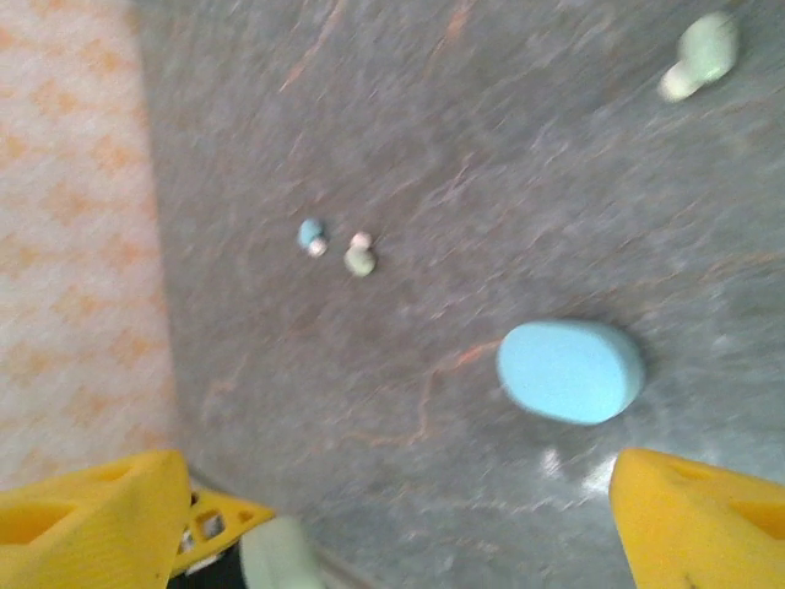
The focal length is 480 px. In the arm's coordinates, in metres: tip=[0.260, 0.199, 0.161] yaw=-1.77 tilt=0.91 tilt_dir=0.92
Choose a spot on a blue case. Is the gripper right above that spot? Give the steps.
Blue case: pixel (570, 371)
Spot straight below the gripper: (676, 355)
Offset right in the picture ≈ -0.031 m
Offset up in the picture ≈ -0.008 m
Picture right, in the arm's axes = (cos(yaw), sin(yaw)) = (cos(-1.77), sin(-1.77)) = (-0.198, -0.980)
Picture up, in the arm's axes = (-sin(yaw), cos(yaw)) = (0.980, -0.198)
Move = offset right × picture right + offset up × picture up = -0.031 × (-0.198, -0.980) + (-0.008) × (0.980, -0.198) = (-0.002, 0.032) m
Target = tip + move = (0.260, 0.199) + (-0.002, 0.032) = (0.258, 0.231) m
Distance to move = √((-0.002)² + 0.032²) = 0.032 m
Lined up (within 0.02 m)? 0.032 ≥ 0.02, so no
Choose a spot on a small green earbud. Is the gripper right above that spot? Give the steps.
Small green earbud: pixel (359, 257)
Spot straight below the gripper: (676, 355)
Offset right in the picture ≈ -0.187 m
Offset up in the picture ≈ 0.035 m
Picture right, in the arm's axes = (cos(yaw), sin(yaw)) = (cos(-1.77), sin(-1.77)) = (-0.198, -0.980)
Picture up, in the arm's axes = (-sin(yaw), cos(yaw)) = (0.980, -0.198)
Move = offset right × picture right + offset up × picture up = -0.187 × (-0.198, -0.980) + 0.035 × (0.980, -0.198) = (0.071, 0.176) m
Target = tip + move = (0.260, 0.199) + (0.071, 0.176) = (0.331, 0.375) m
Distance to move = √(0.071² + 0.176²) = 0.190 m
Lined up (within 0.02 m)? 0.190 ≥ 0.02, so no
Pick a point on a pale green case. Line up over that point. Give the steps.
Pale green case: pixel (283, 557)
Spot straight below the gripper: (676, 355)
Offset right in the picture ≈ -0.092 m
Offset up in the picture ≈ -0.077 m
Picture right, in the arm's axes = (cos(yaw), sin(yaw)) = (cos(-1.77), sin(-1.77)) = (-0.198, -0.980)
Picture up, in the arm's axes = (-sin(yaw), cos(yaw)) = (0.980, -0.198)
Move = offset right × picture right + offset up × picture up = -0.092 × (-0.198, -0.980) + (-0.077) × (0.980, -0.198) = (-0.057, 0.105) m
Target = tip + move = (0.260, 0.199) + (-0.057, 0.105) = (0.203, 0.304) m
Distance to move = √((-0.057)² + 0.105²) = 0.119 m
Lined up before the move (within 0.02 m)? 0.119 ≥ 0.02, so no
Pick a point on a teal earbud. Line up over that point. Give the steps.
Teal earbud: pixel (310, 233)
Spot straight below the gripper: (676, 355)
Offset right in the picture ≈ -0.244 m
Offset up in the picture ≈ 0.051 m
Picture right, in the arm's axes = (cos(yaw), sin(yaw)) = (cos(-1.77), sin(-1.77)) = (-0.198, -0.980)
Picture up, in the arm's axes = (-sin(yaw), cos(yaw)) = (0.980, -0.198)
Move = offset right × picture right + offset up × picture up = -0.244 × (-0.198, -0.980) + 0.051 × (0.980, -0.198) = (0.098, 0.229) m
Target = tip + move = (0.260, 0.199) + (0.098, 0.229) = (0.358, 0.428) m
Distance to move = √(0.098² + 0.229²) = 0.249 m
Lined up before the move (within 0.02 m)? 0.249 ≥ 0.02, so no
